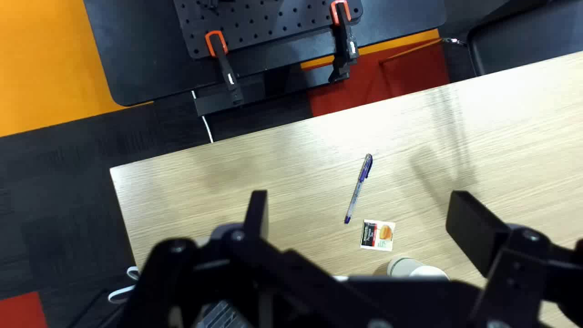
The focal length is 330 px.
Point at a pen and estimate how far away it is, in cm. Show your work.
Pixel: (365, 170)
Edges: (346, 224), (370, 155)
Size in pixels = √((370 − 346)² + (224 − 155)²) = 73 px
Physical size ≈ 14.4 cm
Depth = focal length × physical size / size in pixels = 330 × 14.4 / 73 = 65.1 cm
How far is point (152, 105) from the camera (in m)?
1.335
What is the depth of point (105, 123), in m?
1.327
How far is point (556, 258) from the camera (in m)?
0.111
